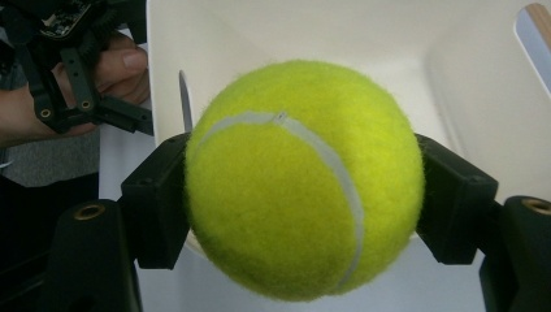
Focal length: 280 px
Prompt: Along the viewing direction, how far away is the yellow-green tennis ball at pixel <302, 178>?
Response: 6 centimetres

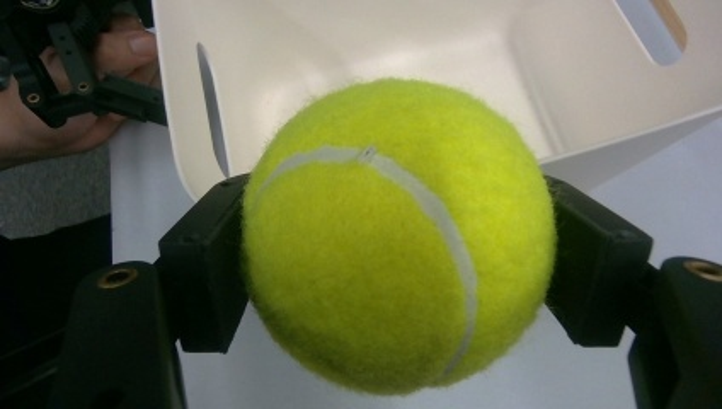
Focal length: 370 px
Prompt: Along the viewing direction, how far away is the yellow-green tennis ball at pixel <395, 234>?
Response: 6 centimetres

